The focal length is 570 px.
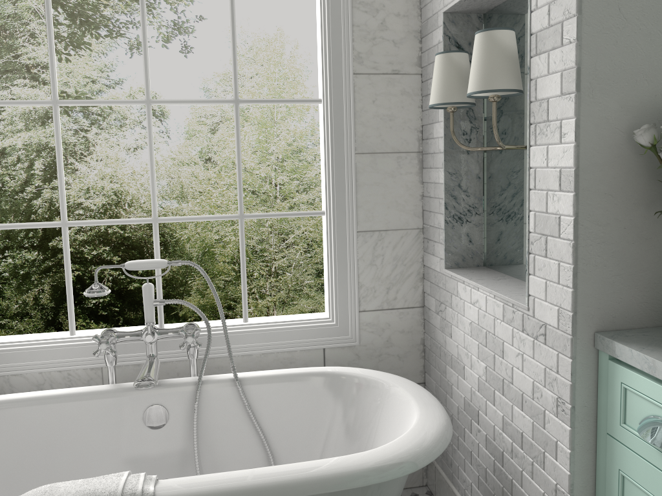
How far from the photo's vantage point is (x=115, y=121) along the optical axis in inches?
285

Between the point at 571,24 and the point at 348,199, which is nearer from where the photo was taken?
the point at 571,24

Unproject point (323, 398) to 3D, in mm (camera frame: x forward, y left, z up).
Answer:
(2411, 31, -734)

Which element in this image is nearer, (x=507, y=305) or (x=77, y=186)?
(x=507, y=305)

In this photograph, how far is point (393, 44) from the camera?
8.70 feet

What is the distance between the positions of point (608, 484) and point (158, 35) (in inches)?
280

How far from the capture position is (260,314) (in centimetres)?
783

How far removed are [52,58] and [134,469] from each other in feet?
5.68

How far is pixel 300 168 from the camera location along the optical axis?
7737 millimetres

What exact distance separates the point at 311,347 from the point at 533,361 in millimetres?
1172

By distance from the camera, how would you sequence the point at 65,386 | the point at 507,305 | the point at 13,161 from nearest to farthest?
the point at 507,305, the point at 65,386, the point at 13,161

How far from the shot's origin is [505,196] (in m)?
2.32

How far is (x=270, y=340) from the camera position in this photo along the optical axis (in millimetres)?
2674

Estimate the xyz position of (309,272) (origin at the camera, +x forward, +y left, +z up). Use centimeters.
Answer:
(790, 29, -68)

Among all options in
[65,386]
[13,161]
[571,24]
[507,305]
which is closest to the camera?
[571,24]

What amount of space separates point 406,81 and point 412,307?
3.54 ft

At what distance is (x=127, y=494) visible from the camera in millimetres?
1507

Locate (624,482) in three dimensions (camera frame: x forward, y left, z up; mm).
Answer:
(1530, -785, -690)

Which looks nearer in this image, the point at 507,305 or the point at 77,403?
the point at 507,305

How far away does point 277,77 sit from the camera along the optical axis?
7567 millimetres

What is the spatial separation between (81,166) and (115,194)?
0.54 m

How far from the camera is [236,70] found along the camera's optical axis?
2.56 meters

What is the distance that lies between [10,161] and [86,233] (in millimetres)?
1247
